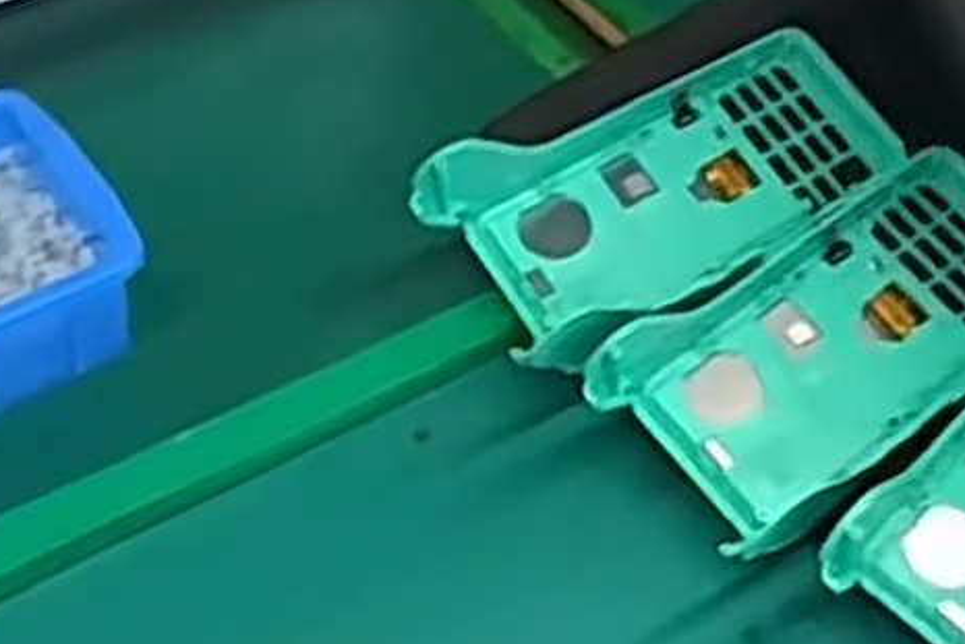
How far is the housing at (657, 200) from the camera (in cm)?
54.7
